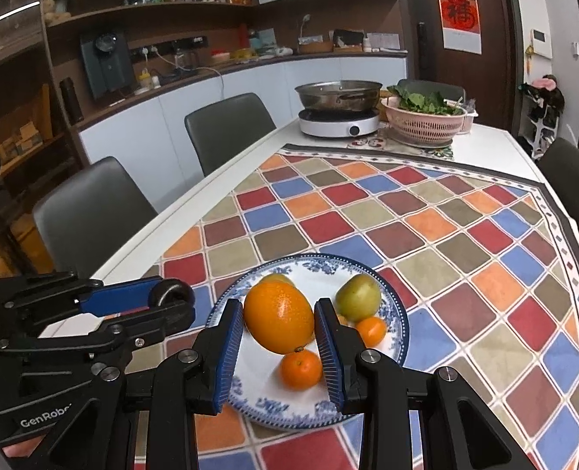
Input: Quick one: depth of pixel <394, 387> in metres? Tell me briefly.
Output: 0.062m or so.
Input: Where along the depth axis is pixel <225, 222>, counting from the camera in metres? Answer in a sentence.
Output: I'd estimate 0.463m.
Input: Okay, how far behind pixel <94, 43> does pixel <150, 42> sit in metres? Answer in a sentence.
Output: Pixel <150, 42> sits 0.333m further back.
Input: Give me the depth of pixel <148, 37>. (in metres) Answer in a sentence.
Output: I'd say 1.076m.
